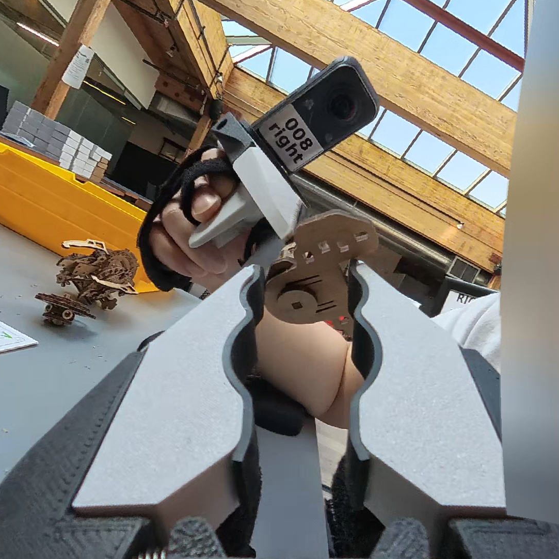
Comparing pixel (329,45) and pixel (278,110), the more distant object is pixel (329,45).
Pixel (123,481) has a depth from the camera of 6.7 centimeters.
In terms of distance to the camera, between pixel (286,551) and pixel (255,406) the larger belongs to pixel (255,406).
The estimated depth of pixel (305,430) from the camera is 43.8 centimeters.
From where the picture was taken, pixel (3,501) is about 6.6 centimeters away.
